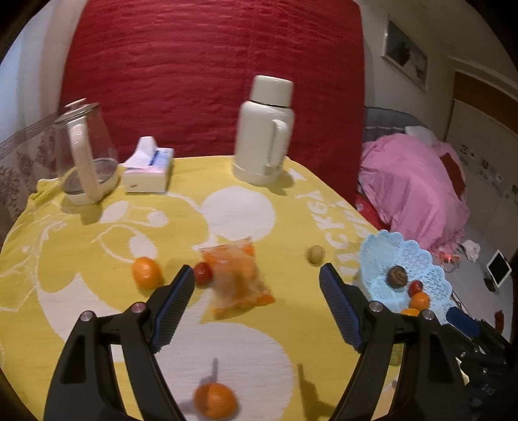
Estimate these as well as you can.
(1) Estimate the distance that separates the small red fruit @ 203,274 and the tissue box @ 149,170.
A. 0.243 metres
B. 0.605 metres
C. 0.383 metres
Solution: A.
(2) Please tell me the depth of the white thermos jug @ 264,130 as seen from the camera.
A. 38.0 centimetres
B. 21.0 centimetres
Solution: A.
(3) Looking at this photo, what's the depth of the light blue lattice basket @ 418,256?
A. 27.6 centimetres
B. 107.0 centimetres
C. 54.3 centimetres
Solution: A.
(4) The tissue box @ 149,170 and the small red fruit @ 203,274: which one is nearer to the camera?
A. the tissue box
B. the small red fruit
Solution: B.
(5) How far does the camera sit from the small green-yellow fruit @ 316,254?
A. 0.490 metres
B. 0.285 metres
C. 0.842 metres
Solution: B.
